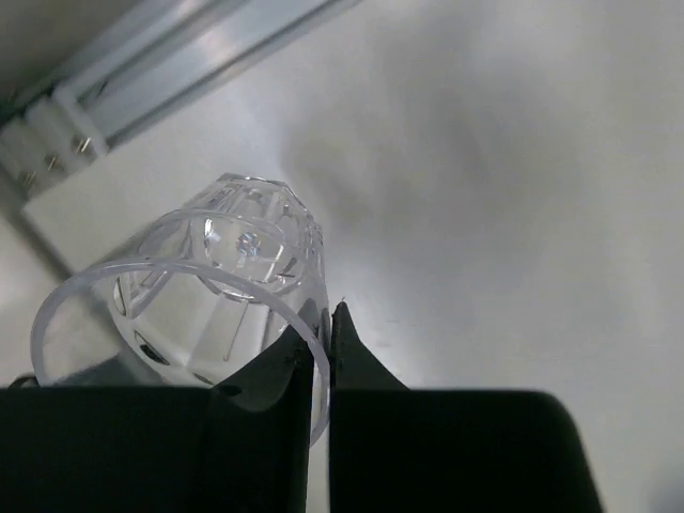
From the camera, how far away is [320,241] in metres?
0.260

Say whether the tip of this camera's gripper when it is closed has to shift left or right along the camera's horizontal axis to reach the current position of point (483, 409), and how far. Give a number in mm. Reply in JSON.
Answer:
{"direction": "right", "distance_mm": 17}

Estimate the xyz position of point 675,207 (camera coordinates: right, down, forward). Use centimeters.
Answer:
(17.1, -2.7, 21.3)

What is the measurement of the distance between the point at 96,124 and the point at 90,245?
0.087 m

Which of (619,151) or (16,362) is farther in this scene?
(16,362)

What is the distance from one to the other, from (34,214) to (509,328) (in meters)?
0.337

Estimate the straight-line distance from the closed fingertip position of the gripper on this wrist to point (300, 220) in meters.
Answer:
0.109

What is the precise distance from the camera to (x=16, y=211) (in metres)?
0.296

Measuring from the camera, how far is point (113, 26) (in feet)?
0.784

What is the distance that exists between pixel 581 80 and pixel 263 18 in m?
0.158

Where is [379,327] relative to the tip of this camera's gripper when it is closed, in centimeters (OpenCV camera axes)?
(3.2, 2.9, 13.4)

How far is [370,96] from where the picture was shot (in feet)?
0.709

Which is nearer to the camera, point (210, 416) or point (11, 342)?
point (210, 416)

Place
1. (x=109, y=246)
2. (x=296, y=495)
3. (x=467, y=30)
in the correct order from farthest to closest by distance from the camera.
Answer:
(x=109, y=246)
(x=467, y=30)
(x=296, y=495)

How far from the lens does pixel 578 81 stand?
0.196 meters

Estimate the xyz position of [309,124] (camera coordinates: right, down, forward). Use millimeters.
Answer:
(-18, -74, 229)

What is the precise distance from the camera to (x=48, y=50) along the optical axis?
0.247 meters

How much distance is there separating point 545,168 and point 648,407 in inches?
7.20

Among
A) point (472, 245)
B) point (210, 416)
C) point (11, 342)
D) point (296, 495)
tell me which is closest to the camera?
point (210, 416)

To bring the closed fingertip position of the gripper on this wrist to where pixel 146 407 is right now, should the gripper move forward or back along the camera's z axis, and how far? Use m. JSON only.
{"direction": "back", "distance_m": 0.116}

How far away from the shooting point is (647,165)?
0.206 m

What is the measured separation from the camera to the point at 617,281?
0.778 ft

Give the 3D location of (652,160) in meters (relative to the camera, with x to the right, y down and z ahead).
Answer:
(0.153, -0.049, 0.205)

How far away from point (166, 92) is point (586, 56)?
8.65 inches

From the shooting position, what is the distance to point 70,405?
3.3cm

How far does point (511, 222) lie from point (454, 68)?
88 mm

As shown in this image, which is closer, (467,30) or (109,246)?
(467,30)
